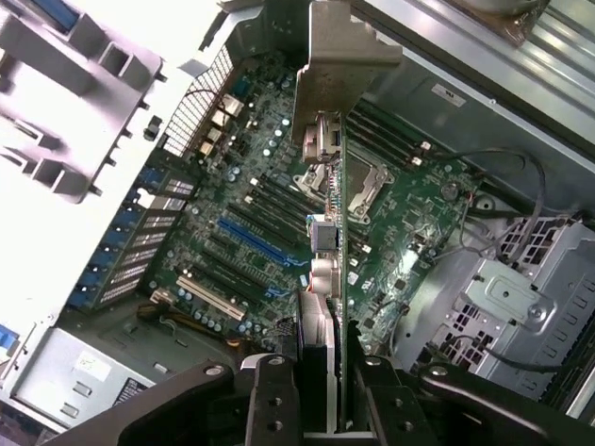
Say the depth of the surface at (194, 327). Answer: approx. 423 mm
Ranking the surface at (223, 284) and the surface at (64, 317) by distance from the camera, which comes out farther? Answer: the surface at (223, 284)
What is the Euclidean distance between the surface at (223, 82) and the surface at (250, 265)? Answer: approx. 203 mm
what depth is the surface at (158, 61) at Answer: approx. 445 mm
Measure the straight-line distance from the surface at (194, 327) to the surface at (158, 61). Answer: approx. 318 mm
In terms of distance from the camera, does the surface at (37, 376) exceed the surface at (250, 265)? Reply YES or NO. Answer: NO
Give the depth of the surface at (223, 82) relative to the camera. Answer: approx. 387 mm
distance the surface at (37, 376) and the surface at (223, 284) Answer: approx. 189 mm
